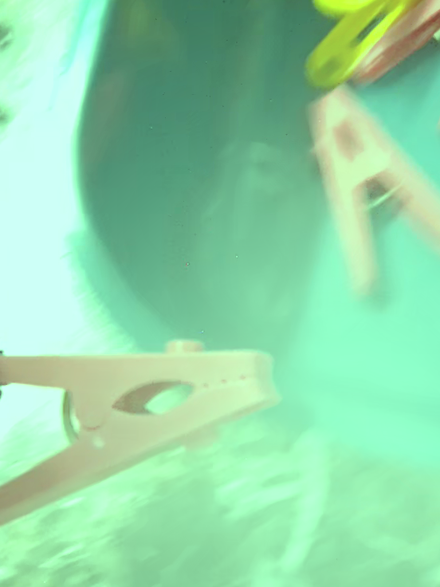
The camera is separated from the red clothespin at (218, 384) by 3 inches.
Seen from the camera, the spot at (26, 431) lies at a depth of 6 inches.
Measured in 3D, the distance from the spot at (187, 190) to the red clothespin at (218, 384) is 4 inches.
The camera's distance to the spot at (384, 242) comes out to 6 inches.
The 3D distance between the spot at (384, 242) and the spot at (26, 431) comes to 4 inches.
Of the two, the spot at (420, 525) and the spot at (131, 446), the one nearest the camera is the spot at (131, 446).
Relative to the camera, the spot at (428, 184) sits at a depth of 6 inches.
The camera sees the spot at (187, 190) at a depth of 6 inches.
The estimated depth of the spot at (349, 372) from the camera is 6 inches.
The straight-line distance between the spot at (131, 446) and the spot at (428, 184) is 5 inches.
